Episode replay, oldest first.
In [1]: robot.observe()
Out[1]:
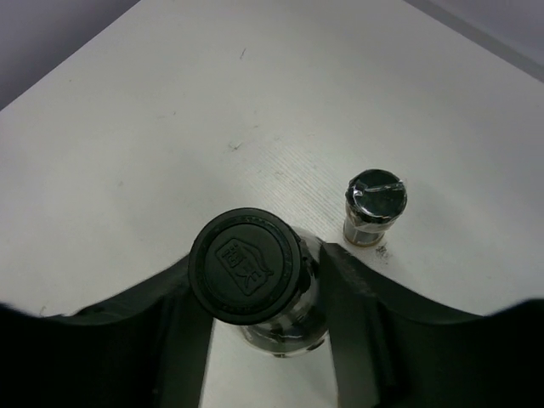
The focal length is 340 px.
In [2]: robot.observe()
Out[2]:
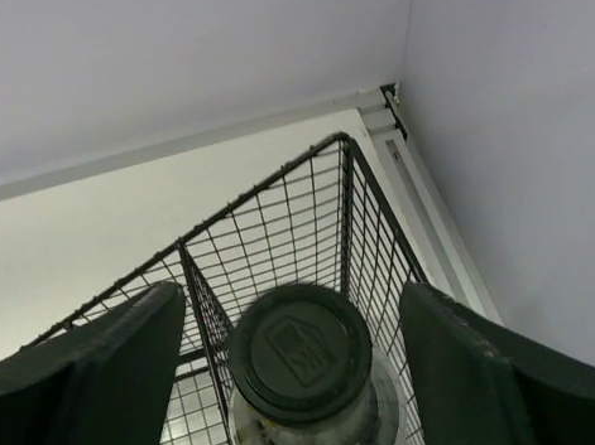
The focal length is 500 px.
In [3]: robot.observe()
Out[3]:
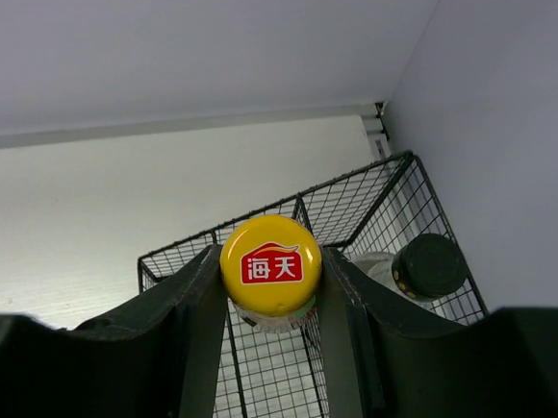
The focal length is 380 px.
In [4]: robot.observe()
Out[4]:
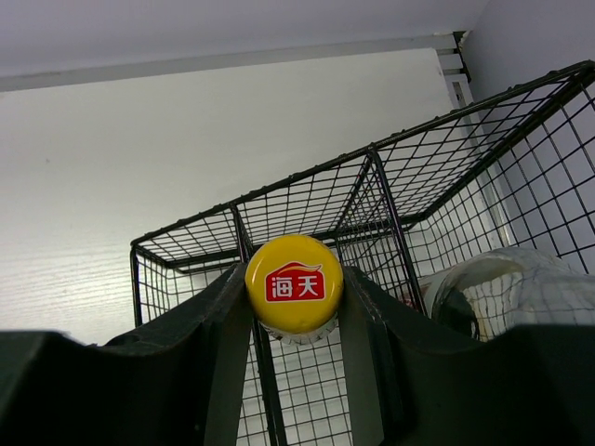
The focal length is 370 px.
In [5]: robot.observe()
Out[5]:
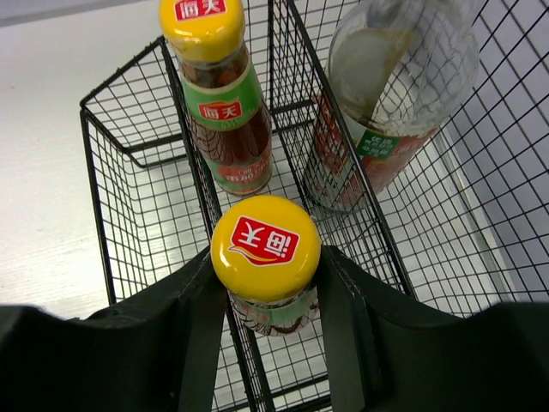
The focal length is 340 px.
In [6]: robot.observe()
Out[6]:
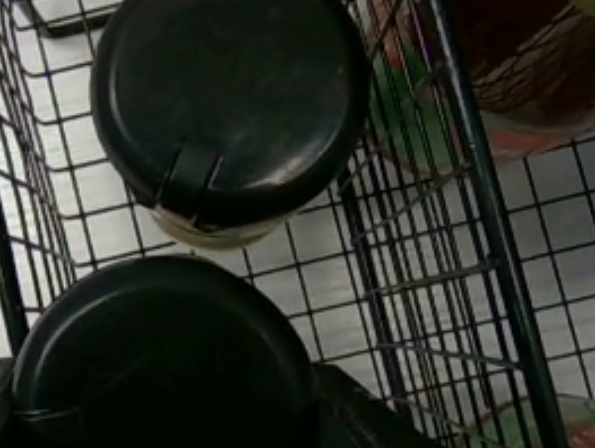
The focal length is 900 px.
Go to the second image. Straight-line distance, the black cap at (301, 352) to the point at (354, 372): 1.2 centimeters.
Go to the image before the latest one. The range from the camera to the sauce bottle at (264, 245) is 10.1 centimeters.
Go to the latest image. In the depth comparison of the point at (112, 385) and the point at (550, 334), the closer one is the point at (112, 385).
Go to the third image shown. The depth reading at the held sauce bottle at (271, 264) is 11.0 centimeters.
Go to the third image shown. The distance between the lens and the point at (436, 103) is 48.8 centimeters.
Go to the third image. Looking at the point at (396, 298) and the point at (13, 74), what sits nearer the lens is the point at (396, 298).
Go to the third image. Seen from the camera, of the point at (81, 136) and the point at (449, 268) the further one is the point at (81, 136).
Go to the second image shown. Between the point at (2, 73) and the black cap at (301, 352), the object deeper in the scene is the point at (2, 73).
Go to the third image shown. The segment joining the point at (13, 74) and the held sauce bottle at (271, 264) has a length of 49.6 centimeters.
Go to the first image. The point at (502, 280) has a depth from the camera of 29.8 centimeters.
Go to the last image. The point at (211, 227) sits 13.3 centimeters from the camera.
